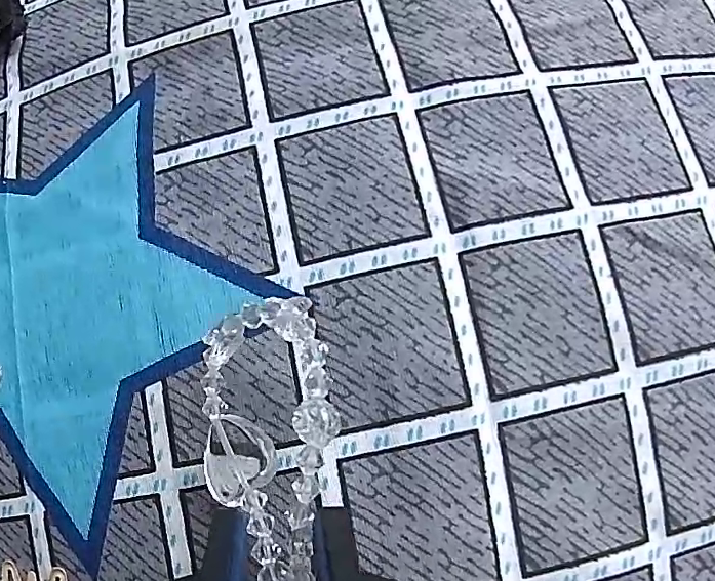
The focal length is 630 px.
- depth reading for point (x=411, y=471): 0.145 m
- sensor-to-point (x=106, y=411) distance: 0.151 m
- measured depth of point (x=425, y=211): 0.162 m
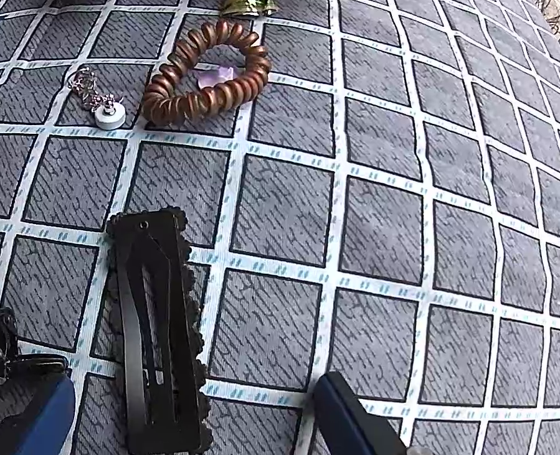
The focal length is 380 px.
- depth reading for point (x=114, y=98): 0.146 m
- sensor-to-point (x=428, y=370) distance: 0.131 m
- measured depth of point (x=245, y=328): 0.123 m
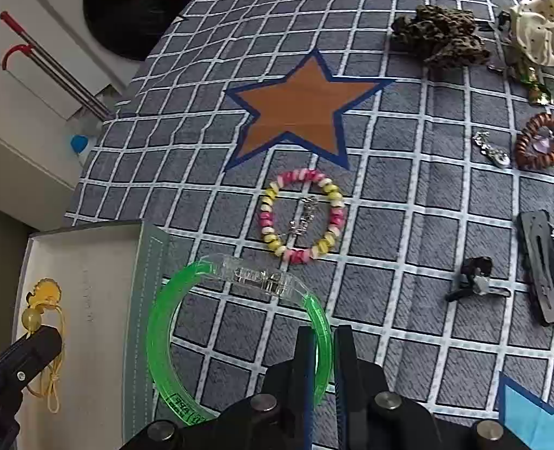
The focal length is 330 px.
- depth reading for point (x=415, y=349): 0.183 m
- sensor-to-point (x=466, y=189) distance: 0.208 m
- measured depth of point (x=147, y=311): 0.245 m
